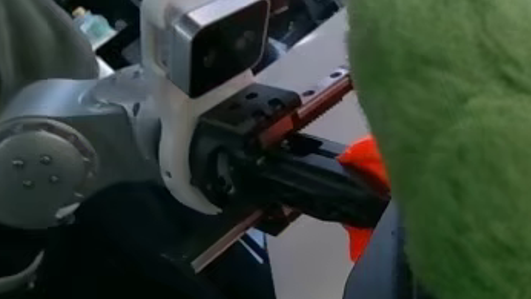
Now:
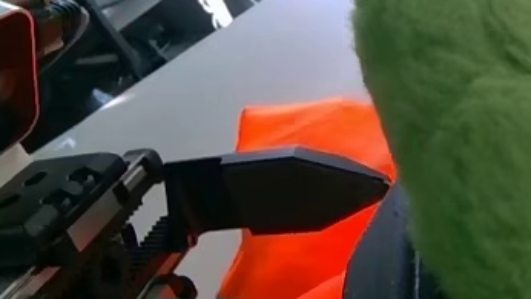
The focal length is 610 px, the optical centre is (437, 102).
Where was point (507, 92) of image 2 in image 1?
moved
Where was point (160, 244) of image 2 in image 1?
hidden
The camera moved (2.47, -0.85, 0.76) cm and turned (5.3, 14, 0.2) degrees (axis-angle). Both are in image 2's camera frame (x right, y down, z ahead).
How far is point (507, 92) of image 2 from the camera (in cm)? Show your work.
Match in image 1: it moved, so can't triangulate
Depth ≈ 5.7 cm
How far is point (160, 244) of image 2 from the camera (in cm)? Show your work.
Match in image 1: hidden, so can't triangulate
Depth ≈ 18.2 cm
